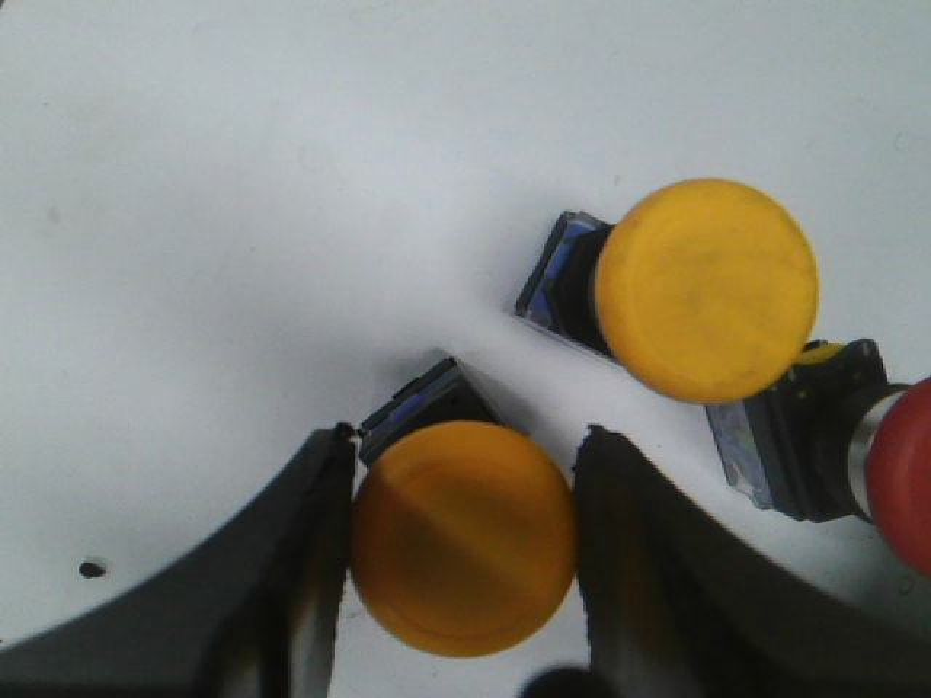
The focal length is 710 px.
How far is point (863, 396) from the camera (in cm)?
14.4
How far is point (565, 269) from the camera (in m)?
0.16
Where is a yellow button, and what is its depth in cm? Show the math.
Location: (463, 535)
Edge pixels: (463, 420), (463, 656)
Size in the image = 656 - 420 = 236 px
Actual size ≈ 3.8 cm
Distance = focal length · actual size / size in the image = 710 · 3.8 / 236 = 11.4 cm
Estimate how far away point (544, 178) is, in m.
0.20
